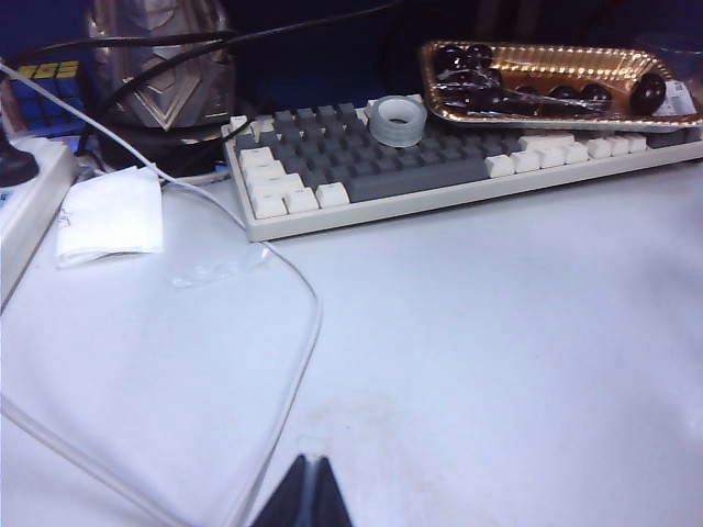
> Give the depth of the surface at 185,164 relative to the camera. I need it in inches. Leave out the unit.
17.0
> Quick one: the surface at 578,154 nearer the lens than the surface at 337,365?
no
> Give me the range from the camera to the surface at 443,76. I need it in inches. Leave out the unit.
17.7
> Guess how far the surface at 443,278 is from the lens. I need it in inches. Leave out the unit.
13.4
> How far does the surface at 447,340 lie from the point of view of this shot? I need it in inches. Leave out the unit.
11.5
> Is the surface at 240,109 nearer than 10 inches to the camera or not?
no
> Taking depth into account, what's the distance between the surface at 185,164 and the surface at 447,340? I need it in inches. Leave out the unit.
11.0
> Can you measure the surface at 240,109 to the surface at 443,278? I need it in inches. Leave out the unit.
10.9
